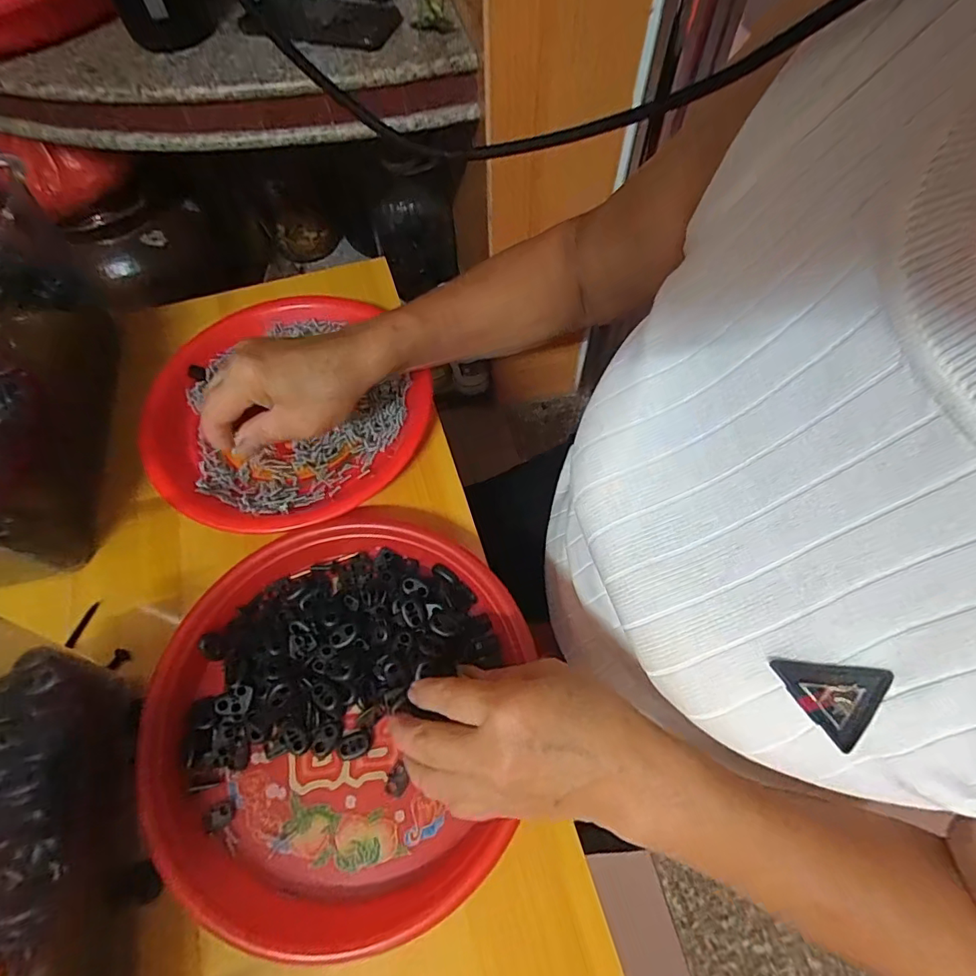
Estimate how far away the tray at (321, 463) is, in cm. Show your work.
Endpoints: (141, 413), (435, 413)
True span ≈ 24.6 cm
Apparent span = 435 - 141 = 294 px
Focal length ≈ 500 px
Distance from the camera = focal length × true span / apparent span = 500 × 24.6 / 294 = 41.8 cm
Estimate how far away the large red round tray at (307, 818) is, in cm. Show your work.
Endpoints: (352, 511), (352, 960)
True span ≈ 28.6 cm
Apparent span = 960 - 511 = 449 px
Distance from the camera = focal length × true span / apparent span = 500 × 28.6 / 449 = 31.8 cm
